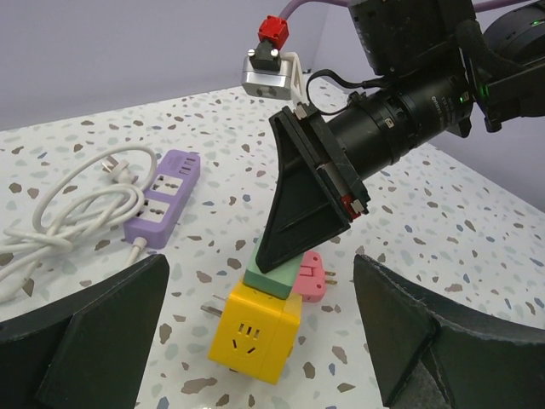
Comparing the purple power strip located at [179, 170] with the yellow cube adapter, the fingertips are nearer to the yellow cube adapter.
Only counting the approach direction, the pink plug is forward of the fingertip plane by 11.0 cm.
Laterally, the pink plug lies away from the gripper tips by 4.7 cm right.
